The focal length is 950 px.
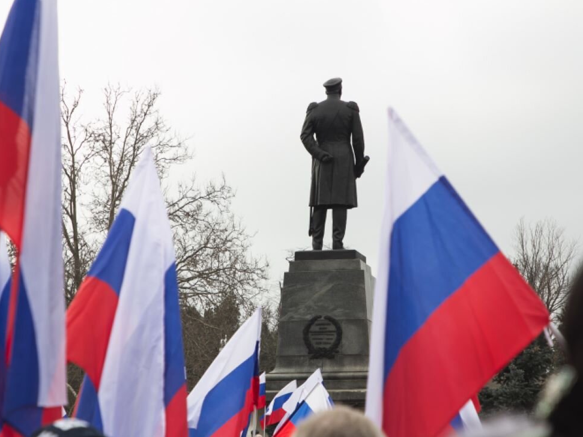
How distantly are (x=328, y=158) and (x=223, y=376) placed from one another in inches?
267

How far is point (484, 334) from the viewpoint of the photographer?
358 centimetres

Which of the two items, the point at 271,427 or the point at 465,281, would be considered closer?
the point at 465,281

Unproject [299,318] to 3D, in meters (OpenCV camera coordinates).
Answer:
(0.11, 1.34, 12.81)

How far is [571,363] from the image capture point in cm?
119

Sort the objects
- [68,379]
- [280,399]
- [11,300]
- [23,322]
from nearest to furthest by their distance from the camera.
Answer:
[23,322] → [11,300] → [280,399] → [68,379]

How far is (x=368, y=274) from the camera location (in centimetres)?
1349

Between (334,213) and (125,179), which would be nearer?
(334,213)

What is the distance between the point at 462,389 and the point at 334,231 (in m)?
9.95

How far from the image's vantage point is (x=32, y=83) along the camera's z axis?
3782 millimetres

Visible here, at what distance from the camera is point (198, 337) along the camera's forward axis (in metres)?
25.8

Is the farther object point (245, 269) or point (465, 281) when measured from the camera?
point (245, 269)

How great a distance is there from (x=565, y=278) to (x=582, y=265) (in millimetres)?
43341

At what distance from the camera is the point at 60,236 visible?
3609 millimetres

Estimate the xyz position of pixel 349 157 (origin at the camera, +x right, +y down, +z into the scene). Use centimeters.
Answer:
(80, -85, 1329)

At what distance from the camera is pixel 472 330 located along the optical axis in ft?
11.8

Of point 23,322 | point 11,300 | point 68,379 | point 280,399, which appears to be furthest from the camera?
point 68,379

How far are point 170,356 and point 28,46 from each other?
154cm

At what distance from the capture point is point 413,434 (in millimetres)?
3472

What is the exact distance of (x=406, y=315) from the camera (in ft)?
12.1

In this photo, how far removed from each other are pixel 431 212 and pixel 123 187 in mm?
23625

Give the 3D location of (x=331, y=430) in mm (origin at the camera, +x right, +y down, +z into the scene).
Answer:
(88, 472, 2125)

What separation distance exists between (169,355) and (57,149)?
3.91 ft
